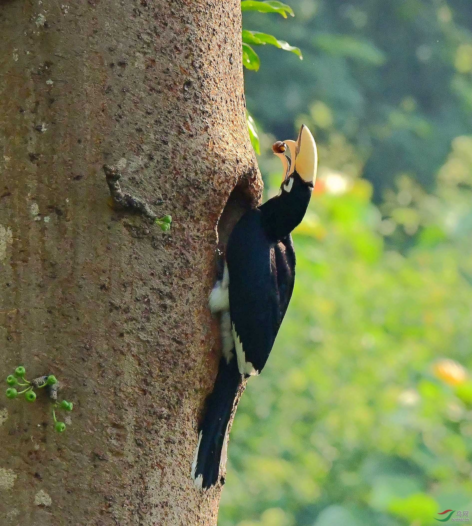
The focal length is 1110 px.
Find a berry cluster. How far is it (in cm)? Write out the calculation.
Pixel: (32, 394)
Opposite edges: (8, 374), (71, 410)
Apparent size = √((71 − 8)² + (410 − 374)²) = 73 px
Physical size ≈ 12.0 cm
Distance from the camera = focal length × physical size / apparent size = 1110 × 12.0 / 73 = 182.5 cm
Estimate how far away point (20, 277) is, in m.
1.854
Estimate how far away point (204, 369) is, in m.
2.024
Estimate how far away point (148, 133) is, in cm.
192.5
